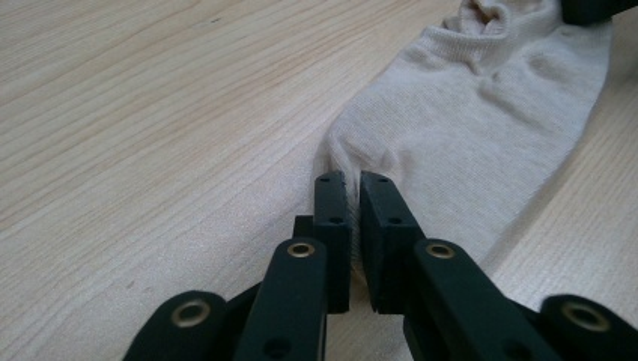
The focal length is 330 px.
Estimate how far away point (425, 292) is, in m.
0.065
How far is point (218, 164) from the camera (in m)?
0.143
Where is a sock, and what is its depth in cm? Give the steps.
Location: (464, 124)
Edge pixels: (397, 55), (553, 173)
Span in the image = sqrt((553 - 397)**2 + (173 - 55)**2) = 196 px
Actual span ~ 9.4 cm
Distance = focal length * actual span / span in the image = 330 * 9.4 / 196 = 15.8 cm
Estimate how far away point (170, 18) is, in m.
0.186
